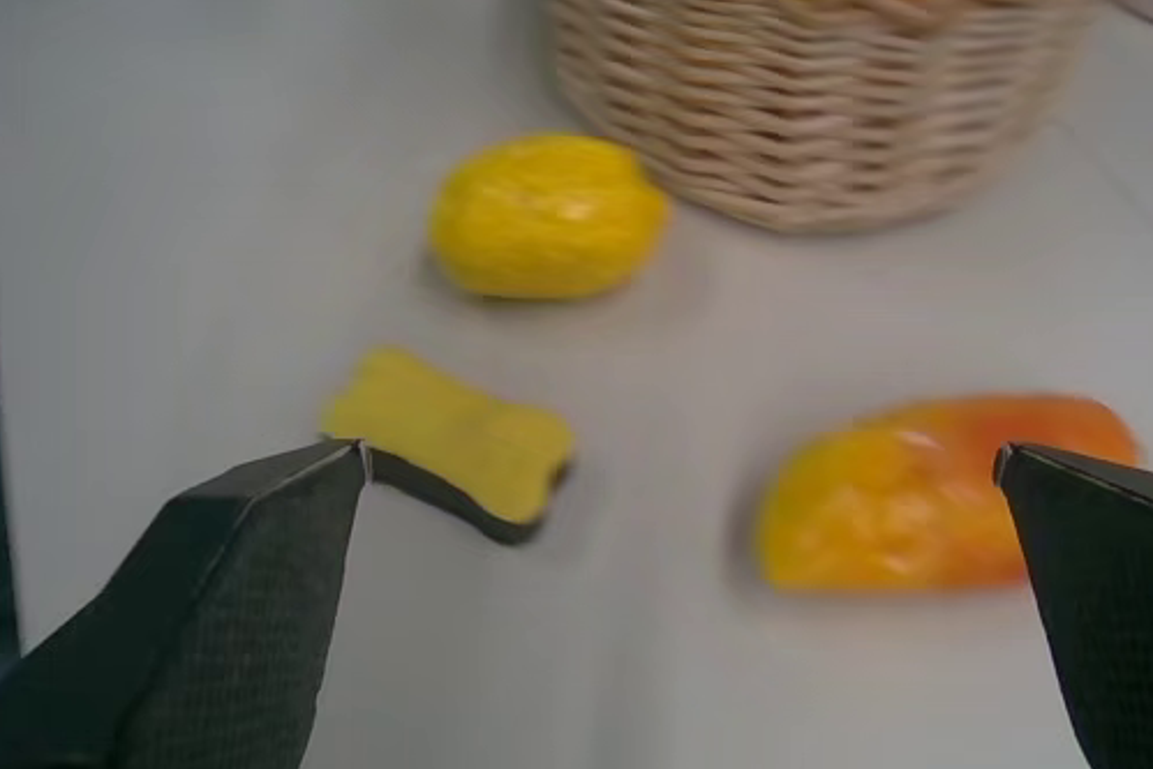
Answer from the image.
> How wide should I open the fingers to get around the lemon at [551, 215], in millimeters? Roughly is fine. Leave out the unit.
50
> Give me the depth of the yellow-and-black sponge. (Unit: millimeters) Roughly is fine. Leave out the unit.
254
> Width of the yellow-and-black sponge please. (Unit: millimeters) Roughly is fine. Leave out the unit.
34
